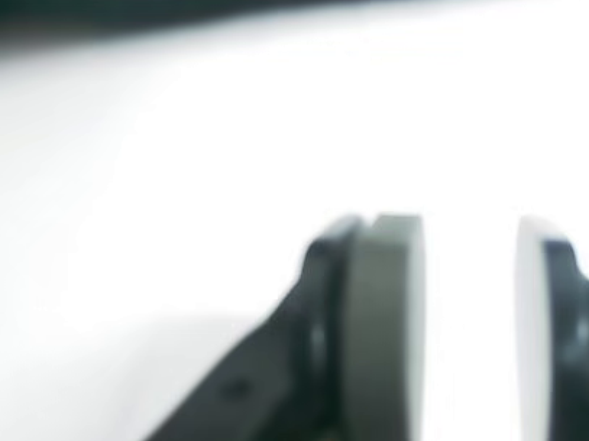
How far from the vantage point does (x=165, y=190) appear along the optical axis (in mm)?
212

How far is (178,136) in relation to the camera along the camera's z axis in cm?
21.2

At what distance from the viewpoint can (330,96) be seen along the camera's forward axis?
21.0 cm

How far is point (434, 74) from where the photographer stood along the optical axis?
20.8cm
